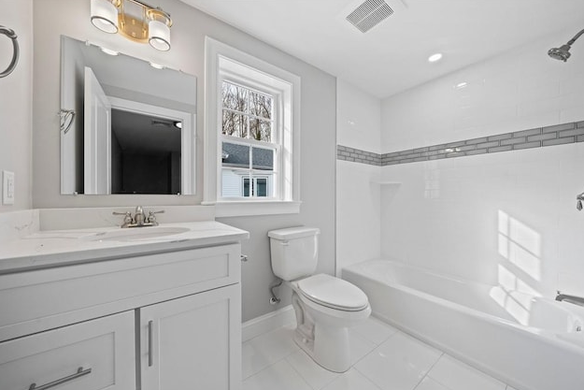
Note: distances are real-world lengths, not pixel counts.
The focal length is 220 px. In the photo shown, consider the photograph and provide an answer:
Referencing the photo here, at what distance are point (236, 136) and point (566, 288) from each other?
268cm

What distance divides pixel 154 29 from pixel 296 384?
7.31 feet

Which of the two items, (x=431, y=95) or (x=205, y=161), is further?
(x=431, y=95)

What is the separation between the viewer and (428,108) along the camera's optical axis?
236 cm

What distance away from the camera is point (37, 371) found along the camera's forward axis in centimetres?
64

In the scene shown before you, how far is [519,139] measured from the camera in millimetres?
1819

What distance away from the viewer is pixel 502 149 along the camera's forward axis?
1.91 meters

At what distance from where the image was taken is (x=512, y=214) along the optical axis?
1.84 m

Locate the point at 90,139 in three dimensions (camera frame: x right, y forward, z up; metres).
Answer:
(-1.06, 1.17, 0.29)

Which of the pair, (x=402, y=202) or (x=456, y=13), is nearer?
(x=456, y=13)

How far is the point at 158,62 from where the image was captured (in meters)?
1.37

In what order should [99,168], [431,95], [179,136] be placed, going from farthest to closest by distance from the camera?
[431,95]
[179,136]
[99,168]

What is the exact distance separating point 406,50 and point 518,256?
75.2 inches

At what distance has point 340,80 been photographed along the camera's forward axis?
2.35 meters

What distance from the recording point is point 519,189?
5.95 ft

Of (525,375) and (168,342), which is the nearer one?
(168,342)

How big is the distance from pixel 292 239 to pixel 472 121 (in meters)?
1.97

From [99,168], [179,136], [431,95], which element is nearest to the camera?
[99,168]

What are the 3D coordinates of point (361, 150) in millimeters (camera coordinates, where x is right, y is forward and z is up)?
(788, 2552, 510)

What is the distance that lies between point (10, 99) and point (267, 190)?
1462 mm

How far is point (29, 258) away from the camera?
617mm

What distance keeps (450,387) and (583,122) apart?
197cm

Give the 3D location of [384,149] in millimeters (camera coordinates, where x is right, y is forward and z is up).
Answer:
(1139, 2760, 563)
